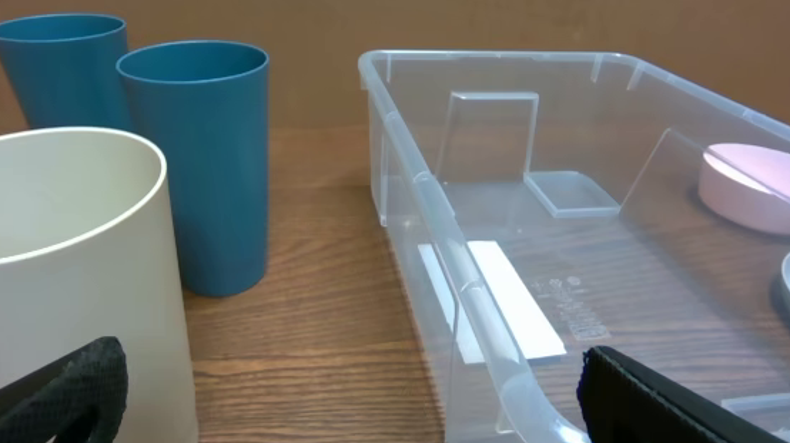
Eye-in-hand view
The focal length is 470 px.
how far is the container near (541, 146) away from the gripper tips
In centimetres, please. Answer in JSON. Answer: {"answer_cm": 44.7}
